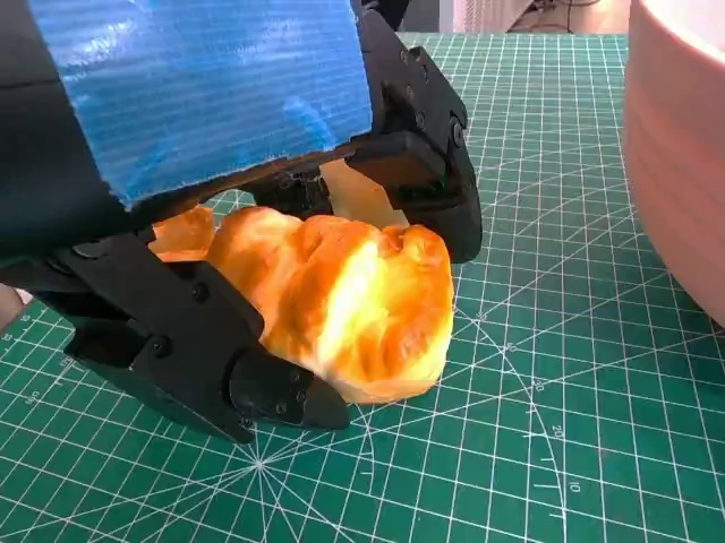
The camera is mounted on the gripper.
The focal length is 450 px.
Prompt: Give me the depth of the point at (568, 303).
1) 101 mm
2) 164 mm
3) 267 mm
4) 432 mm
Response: 2) 164 mm

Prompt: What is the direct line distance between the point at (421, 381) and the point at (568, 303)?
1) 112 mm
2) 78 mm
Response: 2) 78 mm

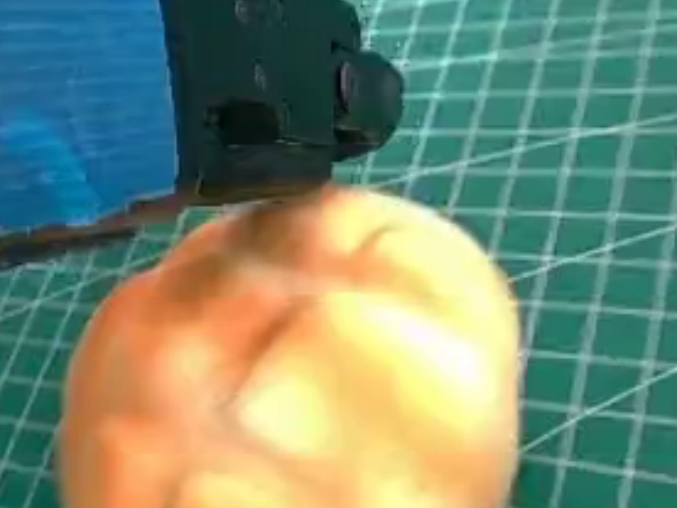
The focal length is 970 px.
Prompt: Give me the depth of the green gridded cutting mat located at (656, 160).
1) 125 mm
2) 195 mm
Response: 2) 195 mm

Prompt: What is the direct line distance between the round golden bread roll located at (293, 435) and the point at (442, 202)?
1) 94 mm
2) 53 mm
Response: 1) 94 mm

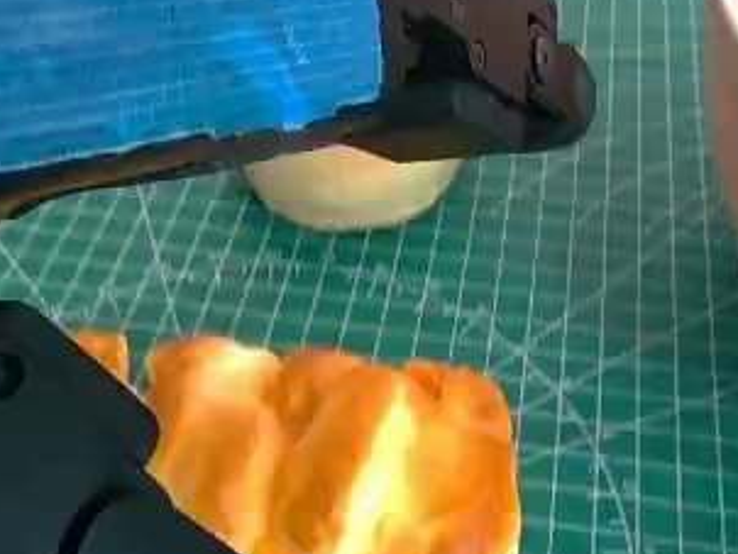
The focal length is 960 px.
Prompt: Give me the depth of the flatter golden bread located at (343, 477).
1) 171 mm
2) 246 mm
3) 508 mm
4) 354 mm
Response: 1) 171 mm

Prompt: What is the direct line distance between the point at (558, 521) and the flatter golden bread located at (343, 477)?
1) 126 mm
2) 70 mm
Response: 2) 70 mm

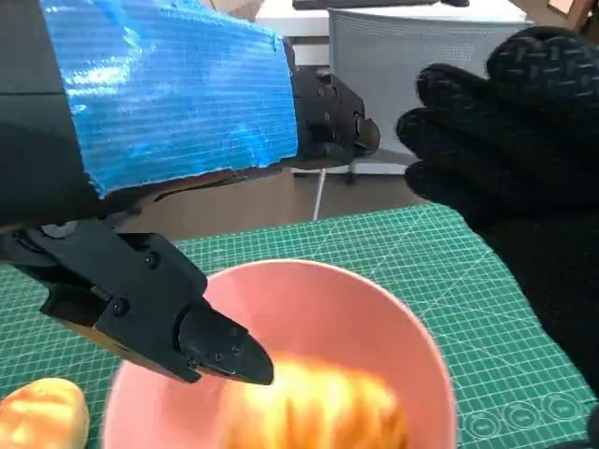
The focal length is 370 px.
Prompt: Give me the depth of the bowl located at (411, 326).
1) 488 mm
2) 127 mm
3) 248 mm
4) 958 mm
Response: 3) 248 mm

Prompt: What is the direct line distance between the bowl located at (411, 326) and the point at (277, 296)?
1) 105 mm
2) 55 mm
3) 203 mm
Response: 1) 105 mm

